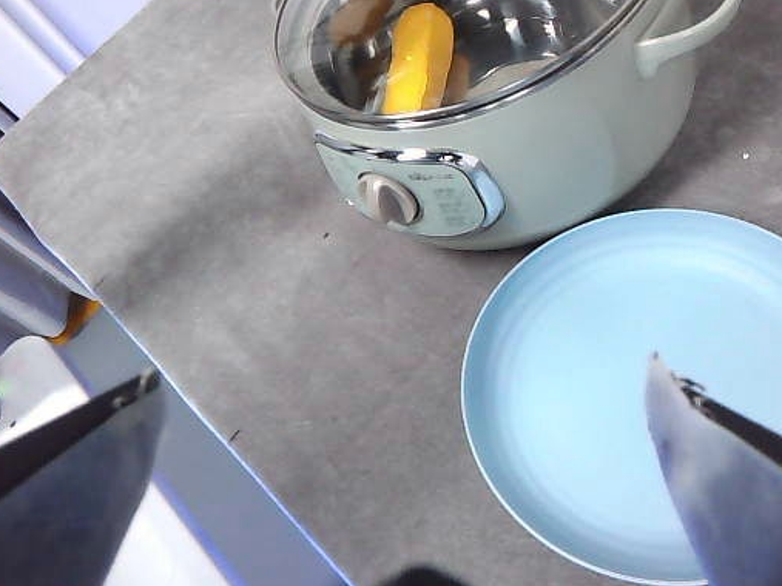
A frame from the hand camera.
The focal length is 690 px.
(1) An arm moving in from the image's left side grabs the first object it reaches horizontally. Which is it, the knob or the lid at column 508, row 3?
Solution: the knob
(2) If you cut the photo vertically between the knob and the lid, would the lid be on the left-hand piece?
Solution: no
